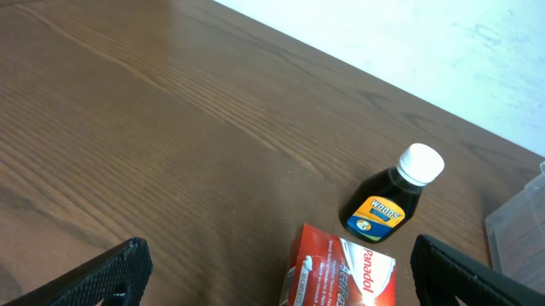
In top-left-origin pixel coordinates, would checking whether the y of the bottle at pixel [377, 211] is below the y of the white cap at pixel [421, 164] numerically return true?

no

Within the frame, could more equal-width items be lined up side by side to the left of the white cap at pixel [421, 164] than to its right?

yes

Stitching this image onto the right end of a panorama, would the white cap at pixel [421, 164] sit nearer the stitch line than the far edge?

no

